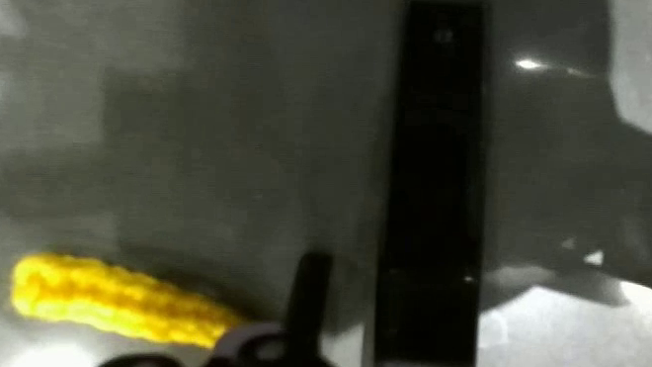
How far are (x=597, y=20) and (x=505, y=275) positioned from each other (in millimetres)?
55

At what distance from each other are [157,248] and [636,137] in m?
0.103

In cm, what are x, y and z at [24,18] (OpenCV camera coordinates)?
(-5.7, -3.1, 14.6)

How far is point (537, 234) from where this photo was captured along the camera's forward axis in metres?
0.150

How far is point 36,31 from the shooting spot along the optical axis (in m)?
0.147

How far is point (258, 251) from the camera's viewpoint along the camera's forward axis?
0.513ft

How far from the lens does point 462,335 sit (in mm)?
146

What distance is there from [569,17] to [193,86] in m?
0.075

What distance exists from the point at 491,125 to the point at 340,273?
0.147 ft

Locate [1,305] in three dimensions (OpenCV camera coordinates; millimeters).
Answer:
(-70, 27, 163)

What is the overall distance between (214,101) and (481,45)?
5.4 cm

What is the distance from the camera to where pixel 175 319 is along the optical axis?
6.05 inches

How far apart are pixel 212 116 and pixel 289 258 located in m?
0.034

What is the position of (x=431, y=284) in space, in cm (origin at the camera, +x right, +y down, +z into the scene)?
(2.1, 2.0, 14.3)

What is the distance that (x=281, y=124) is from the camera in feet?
0.488

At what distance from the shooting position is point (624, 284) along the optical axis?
0.151m

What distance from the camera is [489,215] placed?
0.150 metres

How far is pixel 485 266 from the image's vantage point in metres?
0.152
